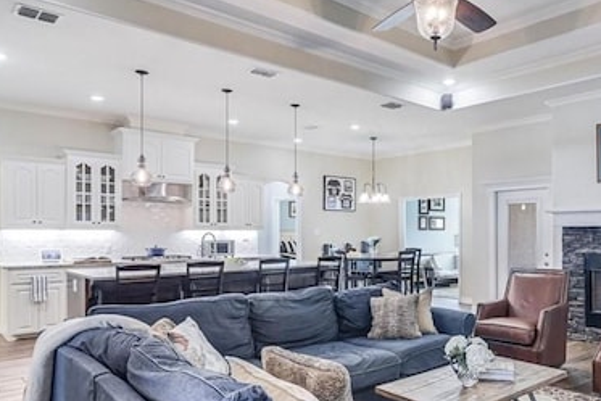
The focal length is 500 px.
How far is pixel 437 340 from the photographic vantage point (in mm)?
3807

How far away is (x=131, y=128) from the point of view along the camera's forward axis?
25.4 ft

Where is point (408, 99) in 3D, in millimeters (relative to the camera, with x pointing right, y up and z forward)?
(1302, 1205, 5941)

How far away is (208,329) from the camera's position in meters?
3.44

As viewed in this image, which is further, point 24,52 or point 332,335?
point 24,52

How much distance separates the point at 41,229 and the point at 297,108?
12.4 ft

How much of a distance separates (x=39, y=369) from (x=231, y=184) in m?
4.07

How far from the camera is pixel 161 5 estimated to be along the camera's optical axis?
4318 millimetres

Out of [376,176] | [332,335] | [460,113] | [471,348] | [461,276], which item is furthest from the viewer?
[376,176]

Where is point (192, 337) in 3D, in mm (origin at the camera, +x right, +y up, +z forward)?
(-557, -733, 2759)

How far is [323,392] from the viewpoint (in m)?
2.04

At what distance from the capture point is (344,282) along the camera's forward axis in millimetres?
7132

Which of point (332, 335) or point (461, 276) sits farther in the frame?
point (461, 276)

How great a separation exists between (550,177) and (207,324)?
5.26 meters

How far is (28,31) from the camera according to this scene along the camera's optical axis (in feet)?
15.2

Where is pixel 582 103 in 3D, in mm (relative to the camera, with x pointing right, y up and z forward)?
(3334, 1153, 5575)

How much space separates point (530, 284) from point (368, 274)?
2706mm

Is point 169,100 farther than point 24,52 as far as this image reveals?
Yes

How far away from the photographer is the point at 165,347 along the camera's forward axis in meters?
2.17

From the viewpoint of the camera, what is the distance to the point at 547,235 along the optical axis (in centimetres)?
672

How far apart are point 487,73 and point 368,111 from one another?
166cm

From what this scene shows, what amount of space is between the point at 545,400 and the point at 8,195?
670 cm

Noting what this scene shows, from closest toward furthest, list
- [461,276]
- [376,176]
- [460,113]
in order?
[460,113], [461,276], [376,176]
